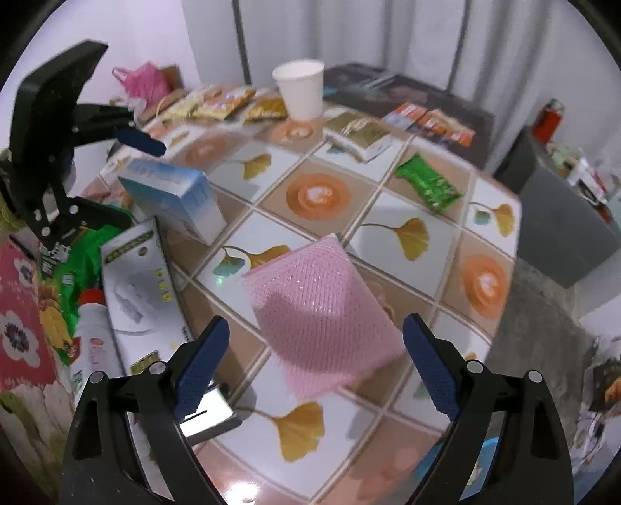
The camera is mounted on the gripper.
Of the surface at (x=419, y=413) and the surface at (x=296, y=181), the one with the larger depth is the surface at (x=296, y=181).
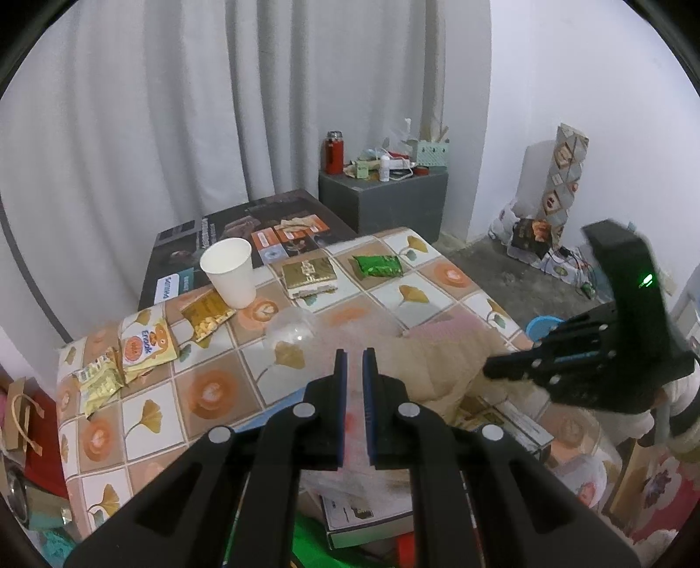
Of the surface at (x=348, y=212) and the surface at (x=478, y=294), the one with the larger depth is the surface at (x=348, y=212).
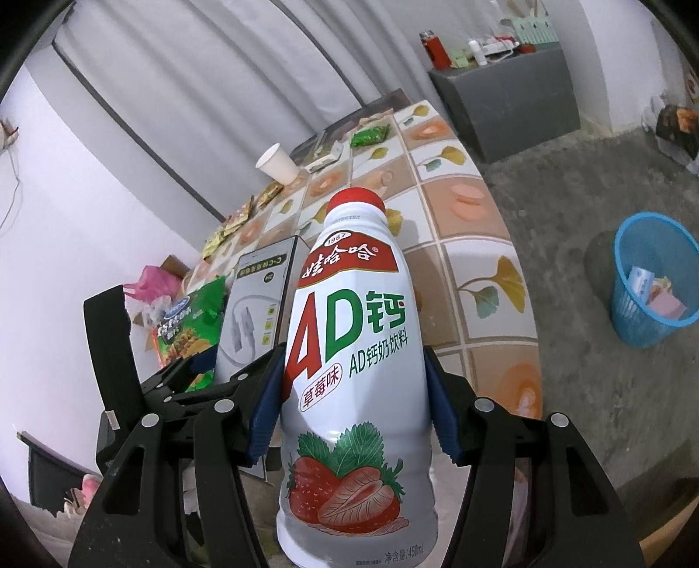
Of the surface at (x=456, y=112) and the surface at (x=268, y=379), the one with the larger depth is the surface at (x=456, y=112).
